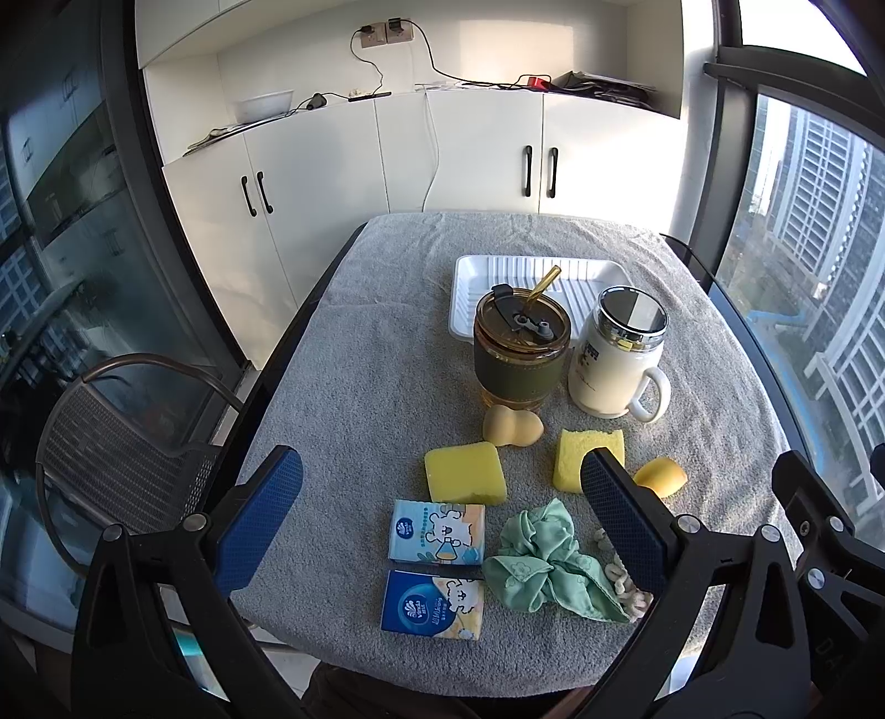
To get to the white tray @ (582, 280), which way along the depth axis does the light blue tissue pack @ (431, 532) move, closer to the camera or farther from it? farther
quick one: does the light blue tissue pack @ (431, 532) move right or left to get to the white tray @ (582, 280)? right
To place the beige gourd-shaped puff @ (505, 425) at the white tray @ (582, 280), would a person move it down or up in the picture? up
